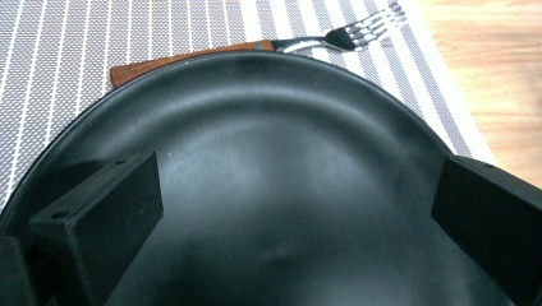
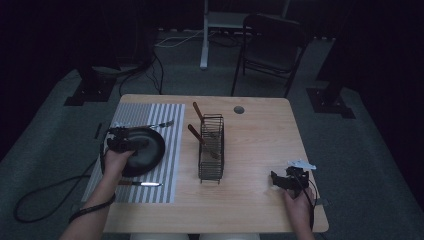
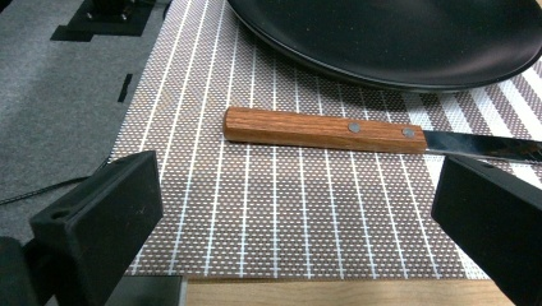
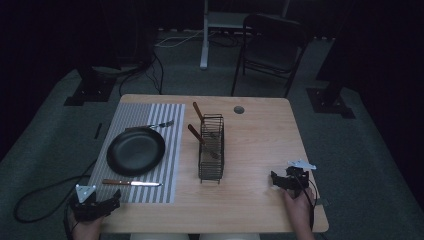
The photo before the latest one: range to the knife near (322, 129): 5.1 inches
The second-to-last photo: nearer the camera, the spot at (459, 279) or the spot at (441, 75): the spot at (459, 279)
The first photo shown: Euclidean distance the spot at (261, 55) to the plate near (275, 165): 2.4 inches
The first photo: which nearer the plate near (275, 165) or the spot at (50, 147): the spot at (50, 147)
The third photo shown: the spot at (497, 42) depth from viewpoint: 6.8 inches
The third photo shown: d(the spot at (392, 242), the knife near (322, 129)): 2.2 inches
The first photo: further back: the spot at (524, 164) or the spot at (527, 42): the spot at (527, 42)
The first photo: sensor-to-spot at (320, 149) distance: 6.2 inches
